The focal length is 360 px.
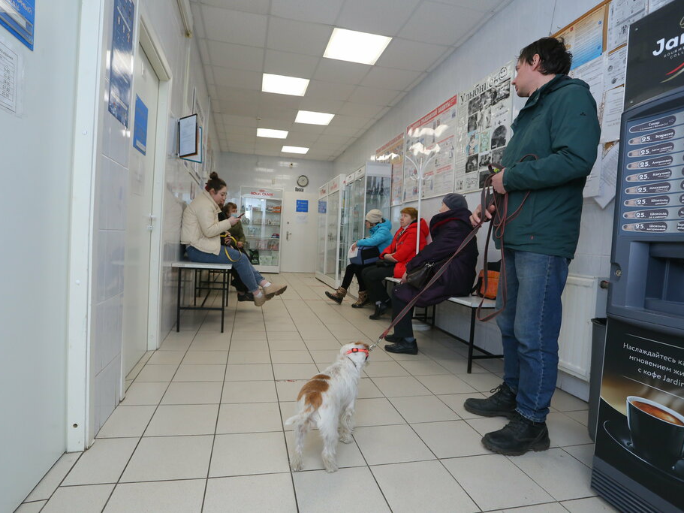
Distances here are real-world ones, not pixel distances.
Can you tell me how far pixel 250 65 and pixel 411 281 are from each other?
3653 mm

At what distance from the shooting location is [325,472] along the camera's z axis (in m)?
1.44

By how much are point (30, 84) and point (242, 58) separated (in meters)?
3.92

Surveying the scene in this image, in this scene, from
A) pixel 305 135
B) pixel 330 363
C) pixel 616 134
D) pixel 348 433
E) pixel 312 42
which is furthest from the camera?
pixel 305 135

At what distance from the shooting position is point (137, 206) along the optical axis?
2283 mm

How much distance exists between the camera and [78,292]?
139 centimetres

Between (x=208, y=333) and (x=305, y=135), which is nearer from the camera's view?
(x=208, y=333)

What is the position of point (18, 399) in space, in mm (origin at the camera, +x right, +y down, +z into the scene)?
(-1010, 447, 1087)

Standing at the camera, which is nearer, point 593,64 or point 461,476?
point 461,476

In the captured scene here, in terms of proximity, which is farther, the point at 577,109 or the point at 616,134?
the point at 616,134

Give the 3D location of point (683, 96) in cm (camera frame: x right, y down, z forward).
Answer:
(105, -49, 115)

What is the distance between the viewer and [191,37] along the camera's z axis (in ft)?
11.8

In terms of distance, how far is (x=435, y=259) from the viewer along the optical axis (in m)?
2.96

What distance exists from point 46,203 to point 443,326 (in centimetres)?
364

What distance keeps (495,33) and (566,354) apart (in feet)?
9.60

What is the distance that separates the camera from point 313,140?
7.94 metres

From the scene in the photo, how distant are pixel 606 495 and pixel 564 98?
157cm

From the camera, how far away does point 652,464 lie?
1.21 metres

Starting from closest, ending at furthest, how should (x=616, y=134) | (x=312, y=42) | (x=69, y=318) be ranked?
1. (x=69, y=318)
2. (x=616, y=134)
3. (x=312, y=42)

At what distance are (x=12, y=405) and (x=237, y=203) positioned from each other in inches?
341

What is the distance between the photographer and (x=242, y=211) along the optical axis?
936 cm

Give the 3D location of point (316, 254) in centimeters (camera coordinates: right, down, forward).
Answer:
(-69, -4, 952)

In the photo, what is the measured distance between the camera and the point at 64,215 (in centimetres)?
133
